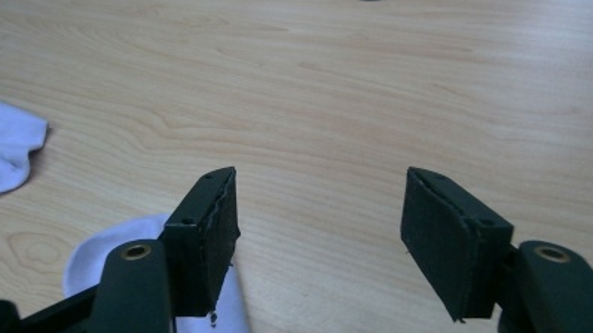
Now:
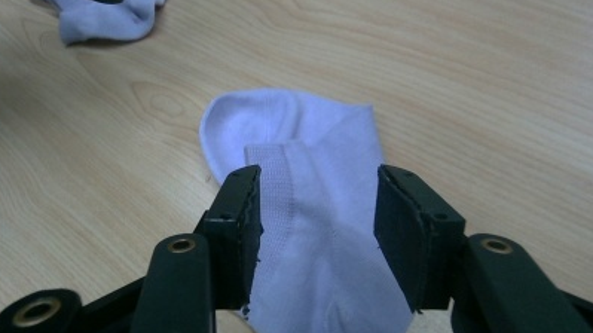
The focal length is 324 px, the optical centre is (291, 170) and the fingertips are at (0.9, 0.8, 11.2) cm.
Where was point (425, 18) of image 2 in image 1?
[276, 116]
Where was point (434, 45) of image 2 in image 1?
[283, 140]
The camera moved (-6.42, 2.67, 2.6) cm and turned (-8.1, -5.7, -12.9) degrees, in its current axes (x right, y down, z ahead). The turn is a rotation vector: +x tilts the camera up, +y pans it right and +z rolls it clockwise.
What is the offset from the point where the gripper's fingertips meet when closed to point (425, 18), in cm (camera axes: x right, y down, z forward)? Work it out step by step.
In image 1: (276, 116)
Lens distortion: small
Without the rotation = (276, 116) rotated by (8.1, 5.7, 12.9) degrees = (326, 69)
Parallax in x = 326 − 425 = -99 px
Pixels from centre = 326 − 291 = 35 px
Depth = (focal length × move right − pixels from centre × move ahead) ÷ parallax = (324 × (-6.42) − 35 × 2.6) ÷ (-99) = (-2080.08 − 91) ÷ (-99) = -2171.08 ÷ (-99) = 21.9 cm
Right of the camera ≈ 9.2 cm
Down from the camera ≈ -10.4 cm
From the fingertips = (right, down, depth) − fingertips = (9.2, -10.4, 21.9) − (0.9, 0.8, 11.2) = (8.3, -11.2, 10.7) cm
Between the fingers? no
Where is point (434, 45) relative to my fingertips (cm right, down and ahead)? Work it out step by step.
In image 1: (283, 140)
Lens distortion: small
Without the rotation = (283, 140) rotated by (8.1, 5.7, 12.9) degrees = (328, 96)
Parallax in x = 328 − 434 = -106 px
Pixels from centre = 328 − 291 = 37 px
Depth = (focal length × move right − pixels from centre × move ahead) ÷ parallax = (324 × (-6.42) − 37 × 2.6) ÷ (-106) = (-2080.08 − 96.2) ÷ (-106) = -2176.28 ÷ (-106) = 20.5 cm
Right of the camera = (x − centre x) × depth ÷ focal length = (434 − 291) × 20.5 ÷ 324 = 9.0 cm
Down from the camera = (y − centre y) × depth ÷ focal length = (45 − 170) × 20.5 ÷ 324 = -7.9 cm
From the fingertips = (right, down, depth) − fingertips = (9.0, -7.9, 20.5) − (0.9, 0.8, 11.2) = (8.1, -8.7, 9.3) cm
Between the fingers? no
